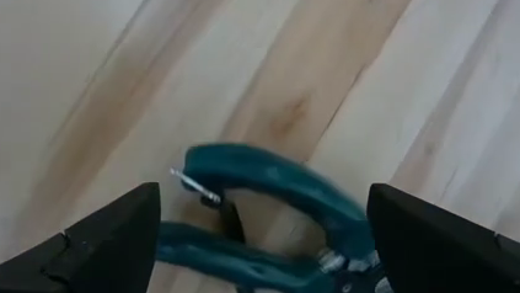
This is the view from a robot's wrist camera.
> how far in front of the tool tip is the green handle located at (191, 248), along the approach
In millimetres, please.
17 millimetres.
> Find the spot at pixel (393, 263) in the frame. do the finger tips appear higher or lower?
In the frame, the finger tips appear higher than the spot at pixel (393, 263).
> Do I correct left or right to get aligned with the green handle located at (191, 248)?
The green handle located at (191, 248)? left.
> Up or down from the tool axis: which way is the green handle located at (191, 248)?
It's down in the gripper's frame.
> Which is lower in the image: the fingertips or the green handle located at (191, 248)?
The green handle located at (191, 248) is lower in the image.
